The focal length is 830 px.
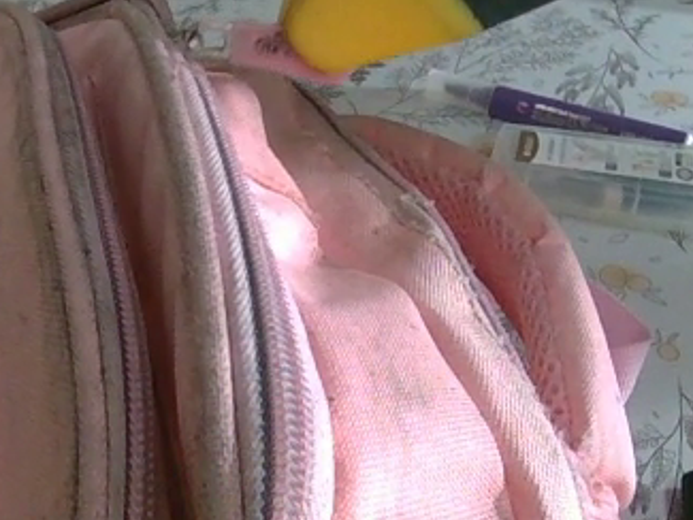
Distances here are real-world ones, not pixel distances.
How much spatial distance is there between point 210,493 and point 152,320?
0.038 meters

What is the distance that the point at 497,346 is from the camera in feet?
0.502

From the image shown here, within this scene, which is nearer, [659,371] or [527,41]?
[659,371]

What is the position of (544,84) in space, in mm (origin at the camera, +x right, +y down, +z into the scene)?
(103, -92, 469)

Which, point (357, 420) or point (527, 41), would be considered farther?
point (527, 41)

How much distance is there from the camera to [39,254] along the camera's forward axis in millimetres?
140

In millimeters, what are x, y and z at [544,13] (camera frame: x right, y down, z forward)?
(114, -144, 521)

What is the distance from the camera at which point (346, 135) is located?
0.195 metres

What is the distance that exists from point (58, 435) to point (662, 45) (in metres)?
0.459

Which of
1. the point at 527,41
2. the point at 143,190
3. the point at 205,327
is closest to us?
the point at 205,327

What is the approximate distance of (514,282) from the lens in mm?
191

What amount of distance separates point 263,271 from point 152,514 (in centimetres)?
3.5

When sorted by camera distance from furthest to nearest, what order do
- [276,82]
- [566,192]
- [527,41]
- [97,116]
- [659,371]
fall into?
[527,41], [566,192], [659,371], [276,82], [97,116]

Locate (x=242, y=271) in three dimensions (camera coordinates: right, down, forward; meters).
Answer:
(-0.014, 0.002, 0.111)

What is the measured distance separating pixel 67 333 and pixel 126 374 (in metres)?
0.016

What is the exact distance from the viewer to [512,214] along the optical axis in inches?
7.65

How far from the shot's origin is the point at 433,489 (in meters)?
0.114

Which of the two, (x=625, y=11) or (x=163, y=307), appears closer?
(x=163, y=307)

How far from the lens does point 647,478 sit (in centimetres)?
29.3

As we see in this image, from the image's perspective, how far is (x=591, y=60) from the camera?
1.586ft

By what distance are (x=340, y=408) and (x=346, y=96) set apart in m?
0.364

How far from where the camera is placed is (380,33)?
184 millimetres
